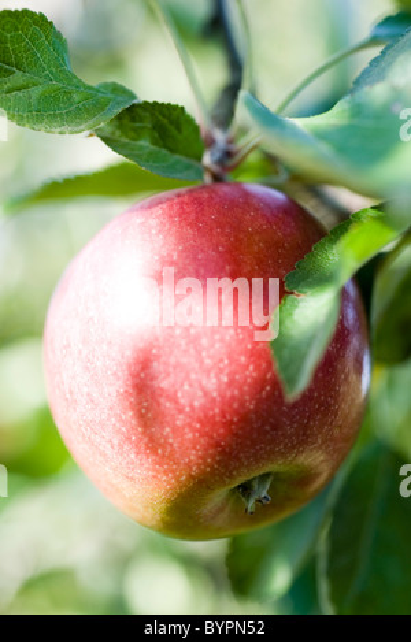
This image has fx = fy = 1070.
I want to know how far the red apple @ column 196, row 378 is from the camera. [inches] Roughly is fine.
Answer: 9 in.
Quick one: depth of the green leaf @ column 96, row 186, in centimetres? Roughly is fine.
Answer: 29 cm.
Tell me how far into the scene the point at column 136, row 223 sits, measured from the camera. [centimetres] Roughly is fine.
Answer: 23 cm.
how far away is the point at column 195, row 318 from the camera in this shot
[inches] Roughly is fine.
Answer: 9 in.
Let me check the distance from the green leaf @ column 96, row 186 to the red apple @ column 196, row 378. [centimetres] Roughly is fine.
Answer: 9 cm.
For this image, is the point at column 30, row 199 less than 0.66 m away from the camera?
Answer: Yes.
